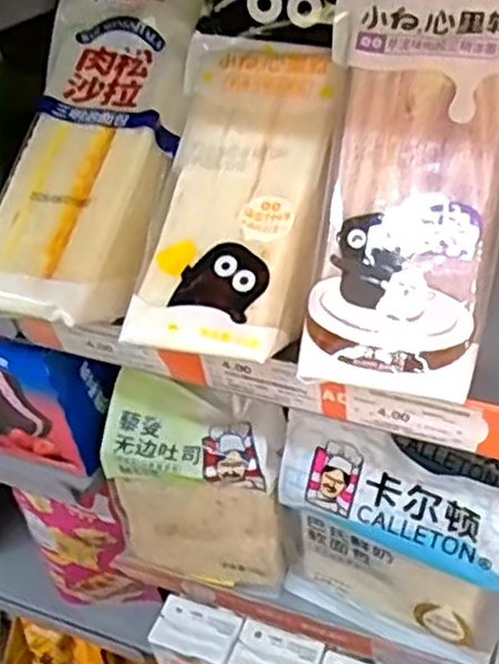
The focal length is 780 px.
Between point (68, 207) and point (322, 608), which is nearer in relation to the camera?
point (68, 207)

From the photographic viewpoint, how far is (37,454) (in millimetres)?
483

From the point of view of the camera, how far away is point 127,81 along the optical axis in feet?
1.153

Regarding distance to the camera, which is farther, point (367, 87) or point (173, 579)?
point (173, 579)

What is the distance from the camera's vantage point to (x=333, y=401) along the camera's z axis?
31.2 cm

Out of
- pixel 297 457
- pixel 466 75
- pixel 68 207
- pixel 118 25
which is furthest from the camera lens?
pixel 297 457

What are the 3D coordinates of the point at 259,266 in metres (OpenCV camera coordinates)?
(0.004, -0.024, 0.296)

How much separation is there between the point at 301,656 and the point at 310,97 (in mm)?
421

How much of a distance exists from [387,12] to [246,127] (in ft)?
0.225

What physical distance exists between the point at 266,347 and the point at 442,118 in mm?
104

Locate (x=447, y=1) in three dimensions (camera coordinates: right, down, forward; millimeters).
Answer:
(71, -118, 284)

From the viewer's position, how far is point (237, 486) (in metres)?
0.442

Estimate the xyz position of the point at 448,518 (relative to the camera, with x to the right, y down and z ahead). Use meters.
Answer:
(0.102, 0.096, 0.393)

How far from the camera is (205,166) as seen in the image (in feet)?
1.039

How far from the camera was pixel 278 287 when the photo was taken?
0.293 metres

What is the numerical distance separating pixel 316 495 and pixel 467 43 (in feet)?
0.794

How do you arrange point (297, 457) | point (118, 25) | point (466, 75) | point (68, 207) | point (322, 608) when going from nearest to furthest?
point (466, 75) → point (68, 207) → point (118, 25) → point (297, 457) → point (322, 608)

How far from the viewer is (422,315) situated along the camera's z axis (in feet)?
0.905

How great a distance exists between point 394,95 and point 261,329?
99mm

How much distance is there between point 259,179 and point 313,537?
0.232m

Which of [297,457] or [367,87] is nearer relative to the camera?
[367,87]

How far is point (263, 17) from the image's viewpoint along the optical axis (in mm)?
326

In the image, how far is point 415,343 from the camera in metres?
0.275
